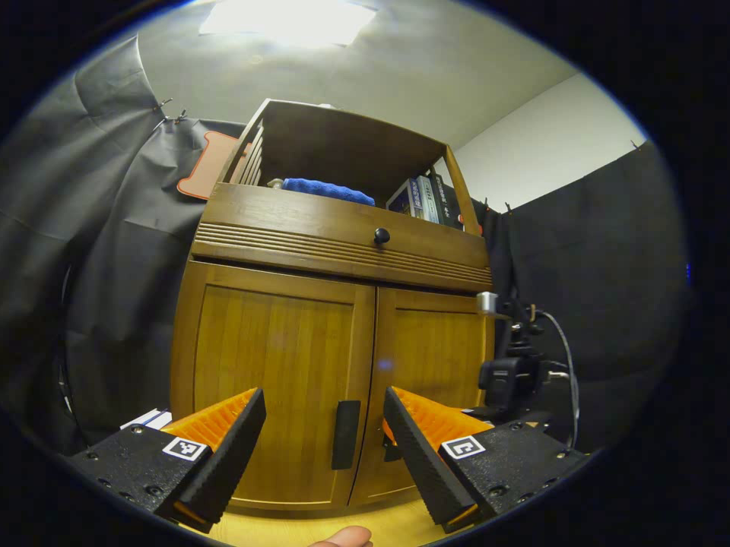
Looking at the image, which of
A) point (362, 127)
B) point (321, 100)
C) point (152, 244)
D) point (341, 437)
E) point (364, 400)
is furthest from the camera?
point (321, 100)

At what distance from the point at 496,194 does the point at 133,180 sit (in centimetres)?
195.7

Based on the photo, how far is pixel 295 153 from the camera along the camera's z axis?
671mm

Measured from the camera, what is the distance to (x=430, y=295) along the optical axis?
39.4 centimetres

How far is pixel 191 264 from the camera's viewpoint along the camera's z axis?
10.06 inches

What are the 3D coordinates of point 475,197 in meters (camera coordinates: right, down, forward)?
(0.866, -0.651, 1.646)

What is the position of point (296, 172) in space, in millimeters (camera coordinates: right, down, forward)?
(-225, -404, 761)

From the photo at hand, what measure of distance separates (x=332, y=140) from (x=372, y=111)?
1440 millimetres

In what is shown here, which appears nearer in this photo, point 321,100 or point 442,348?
point 442,348

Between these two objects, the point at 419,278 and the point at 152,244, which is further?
the point at 152,244

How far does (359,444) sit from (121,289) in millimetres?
656

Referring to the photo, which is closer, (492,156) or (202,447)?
(202,447)

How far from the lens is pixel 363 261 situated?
36.0 cm

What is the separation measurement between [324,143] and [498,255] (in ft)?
3.392

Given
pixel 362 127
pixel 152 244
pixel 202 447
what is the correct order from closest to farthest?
pixel 202 447
pixel 152 244
pixel 362 127

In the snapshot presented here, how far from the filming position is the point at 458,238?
0.467 meters

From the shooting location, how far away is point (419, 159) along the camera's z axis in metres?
0.709

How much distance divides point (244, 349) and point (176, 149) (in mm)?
856

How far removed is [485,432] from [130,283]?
0.716m

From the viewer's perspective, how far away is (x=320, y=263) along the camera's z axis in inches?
13.00

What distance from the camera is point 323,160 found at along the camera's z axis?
0.715 meters

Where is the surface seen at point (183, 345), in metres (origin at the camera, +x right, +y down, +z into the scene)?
(-0.215, 0.100, 0.221)

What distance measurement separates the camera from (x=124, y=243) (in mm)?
393
